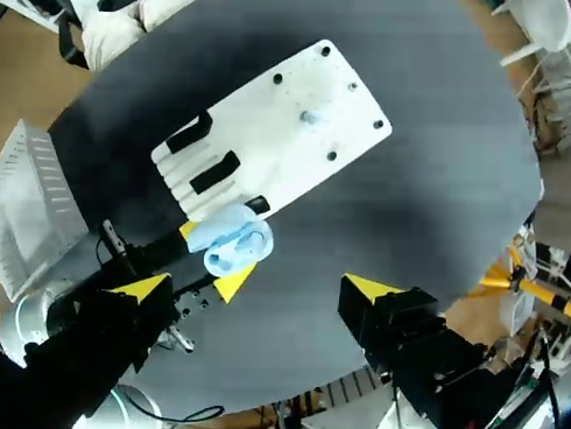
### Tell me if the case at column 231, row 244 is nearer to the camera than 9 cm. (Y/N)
N

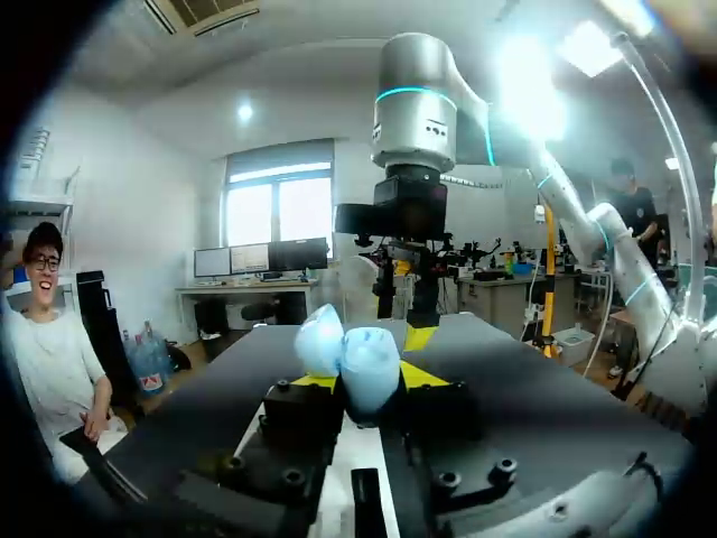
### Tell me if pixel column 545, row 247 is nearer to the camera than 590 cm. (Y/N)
Y

